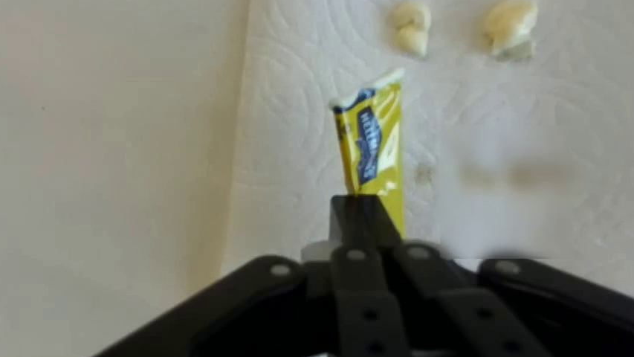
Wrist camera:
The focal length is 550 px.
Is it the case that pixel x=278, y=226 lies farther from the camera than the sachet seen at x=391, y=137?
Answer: Yes
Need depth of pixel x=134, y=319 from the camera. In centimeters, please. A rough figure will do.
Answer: That's 26cm.
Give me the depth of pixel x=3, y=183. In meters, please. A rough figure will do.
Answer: The camera is 0.25m from pixel x=3, y=183.
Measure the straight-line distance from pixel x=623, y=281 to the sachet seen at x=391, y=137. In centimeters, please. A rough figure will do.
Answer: Around 10cm, point to point.
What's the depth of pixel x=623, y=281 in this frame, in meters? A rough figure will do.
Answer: It's about 0.20m away.
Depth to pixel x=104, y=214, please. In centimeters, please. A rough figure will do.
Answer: Roughly 25cm from the viewpoint.
